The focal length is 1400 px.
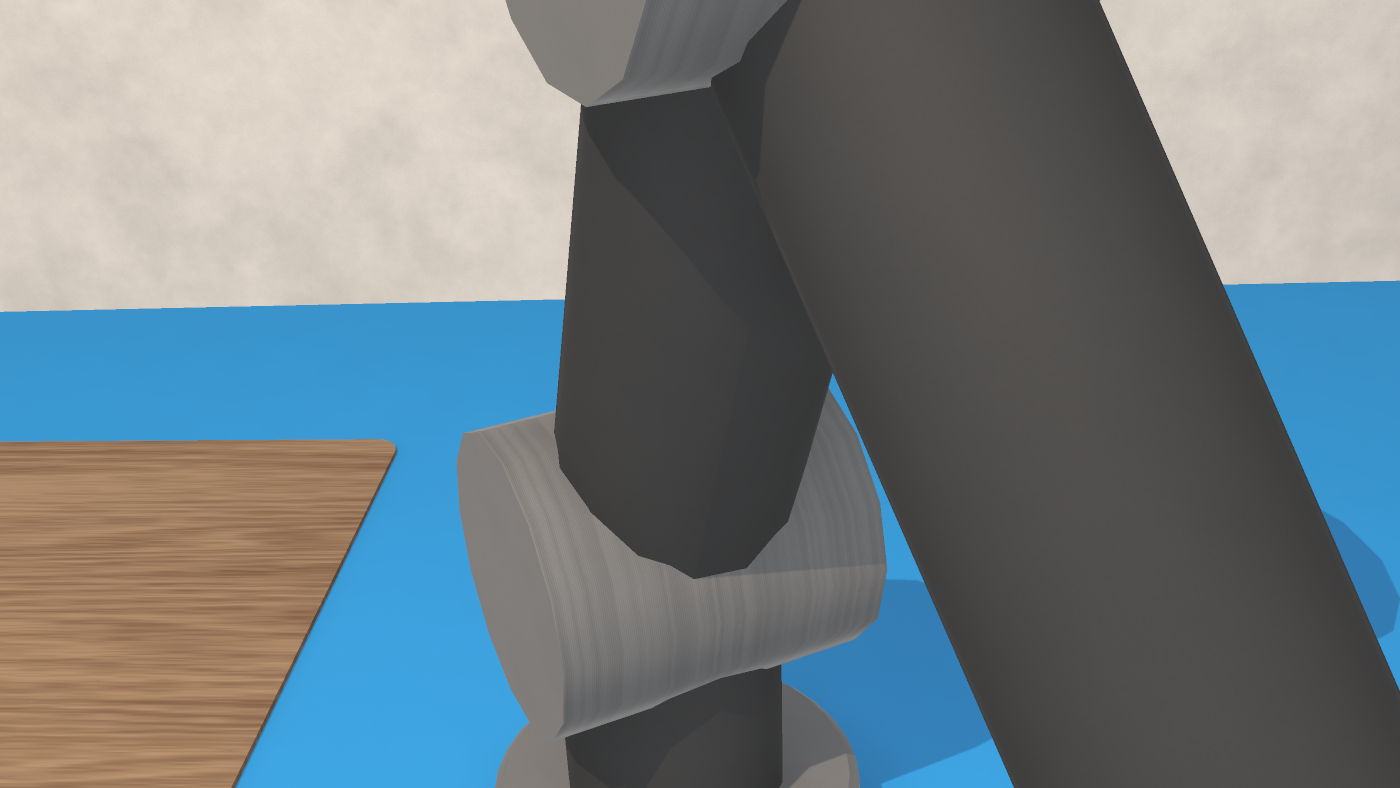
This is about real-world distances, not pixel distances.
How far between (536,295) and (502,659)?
2.233 ft

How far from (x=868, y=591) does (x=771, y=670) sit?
0.169ft

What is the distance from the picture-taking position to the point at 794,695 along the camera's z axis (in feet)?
1.922

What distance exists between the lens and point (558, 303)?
3.438ft

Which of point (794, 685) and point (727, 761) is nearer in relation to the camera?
point (727, 761)

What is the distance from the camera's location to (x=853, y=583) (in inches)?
18.64

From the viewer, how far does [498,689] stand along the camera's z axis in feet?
2.134

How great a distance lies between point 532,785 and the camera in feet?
1.783

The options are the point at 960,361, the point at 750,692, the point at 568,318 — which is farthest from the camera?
the point at 750,692

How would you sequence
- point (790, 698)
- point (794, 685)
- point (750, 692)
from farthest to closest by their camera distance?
1. point (794, 685)
2. point (790, 698)
3. point (750, 692)

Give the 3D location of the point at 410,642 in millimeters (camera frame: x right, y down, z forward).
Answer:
(-141, 121, 685)

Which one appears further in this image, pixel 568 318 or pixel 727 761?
pixel 727 761

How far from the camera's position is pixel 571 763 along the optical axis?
1.736 ft

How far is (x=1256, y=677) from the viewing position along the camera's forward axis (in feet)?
0.878

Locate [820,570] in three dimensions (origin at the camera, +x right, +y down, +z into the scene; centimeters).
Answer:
(4.0, 5.9, 46.6)

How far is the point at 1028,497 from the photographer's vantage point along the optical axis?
0.272m

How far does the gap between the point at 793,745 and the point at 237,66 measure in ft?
2.512

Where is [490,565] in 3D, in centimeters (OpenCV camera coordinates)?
(-7.4, 6.0, 49.5)

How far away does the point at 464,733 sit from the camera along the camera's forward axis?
0.624 m

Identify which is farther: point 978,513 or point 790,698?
point 790,698

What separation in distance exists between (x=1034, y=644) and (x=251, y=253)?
0.993 metres

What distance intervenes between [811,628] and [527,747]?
150 millimetres

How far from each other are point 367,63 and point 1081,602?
0.923 metres
